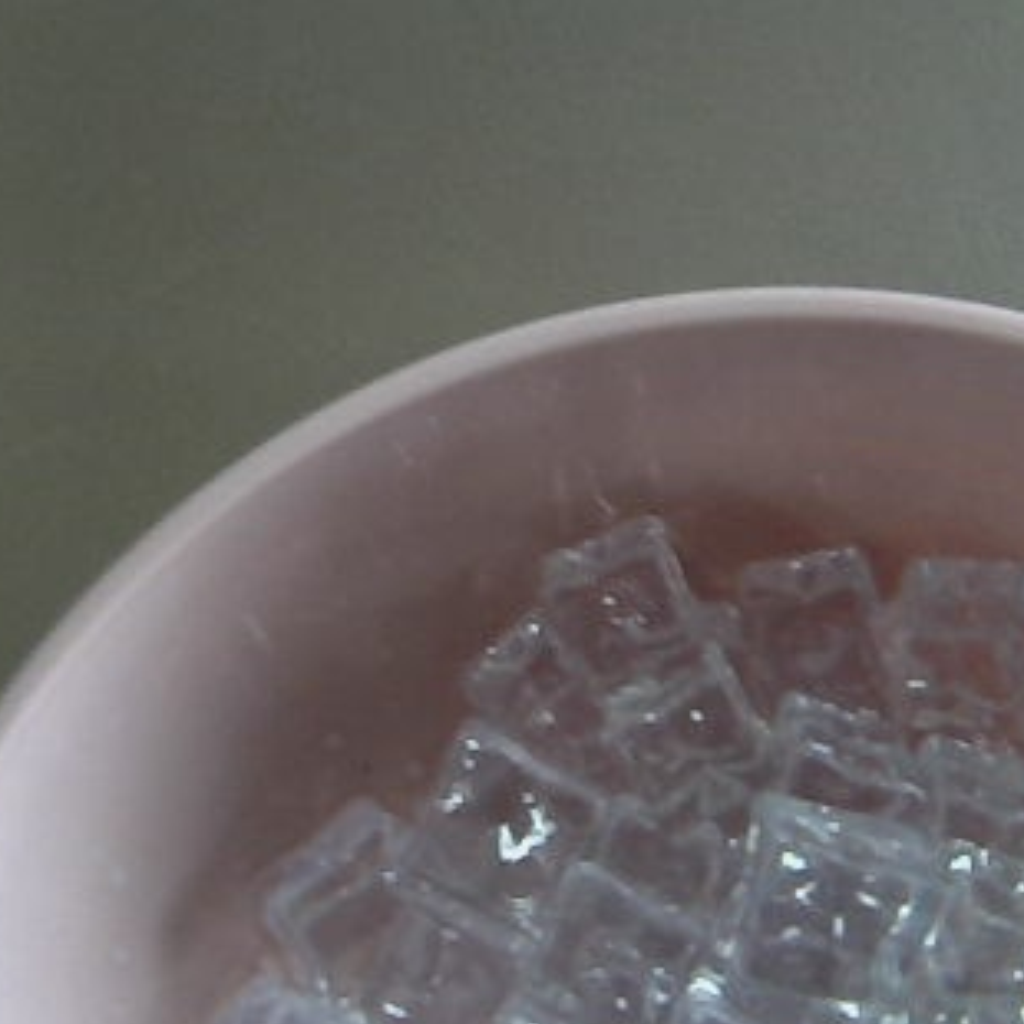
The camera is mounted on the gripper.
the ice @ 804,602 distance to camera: 21.8cm
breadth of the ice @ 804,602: 1.8cm
